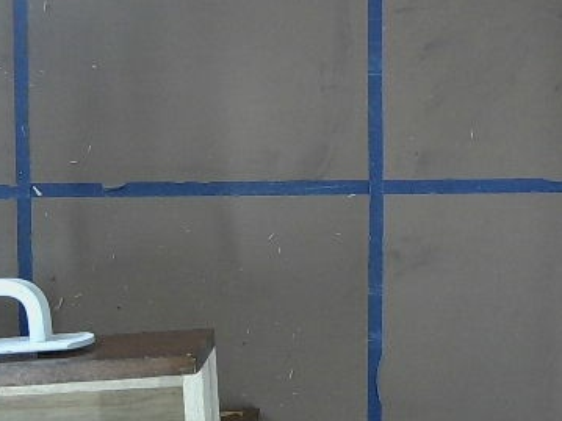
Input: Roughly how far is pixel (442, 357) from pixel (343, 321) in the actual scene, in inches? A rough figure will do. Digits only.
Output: 3
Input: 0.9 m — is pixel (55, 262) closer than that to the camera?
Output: yes
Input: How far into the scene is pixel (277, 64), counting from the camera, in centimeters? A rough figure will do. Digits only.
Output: 51
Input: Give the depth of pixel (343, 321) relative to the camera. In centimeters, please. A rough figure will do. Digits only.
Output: 51
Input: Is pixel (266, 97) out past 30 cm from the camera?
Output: yes
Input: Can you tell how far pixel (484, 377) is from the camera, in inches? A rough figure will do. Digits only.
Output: 20
